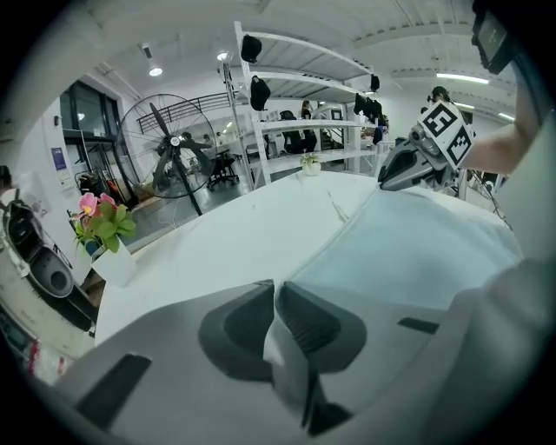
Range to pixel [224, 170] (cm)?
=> Approximately 236.0 centimetres
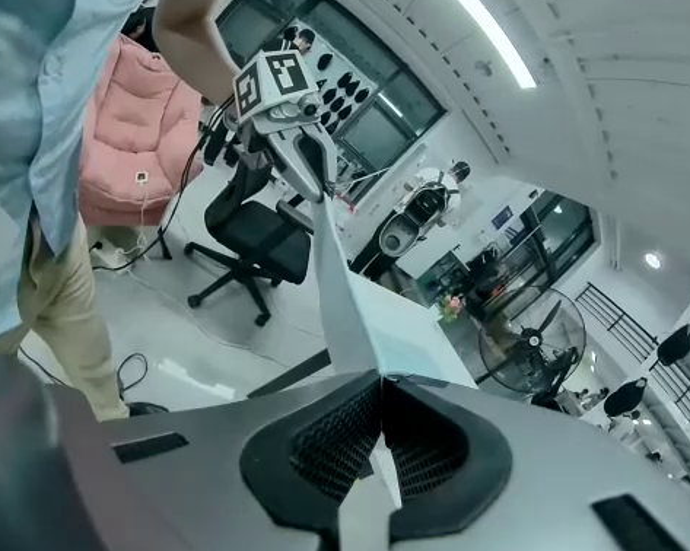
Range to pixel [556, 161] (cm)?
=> Approximately 178.8 centimetres
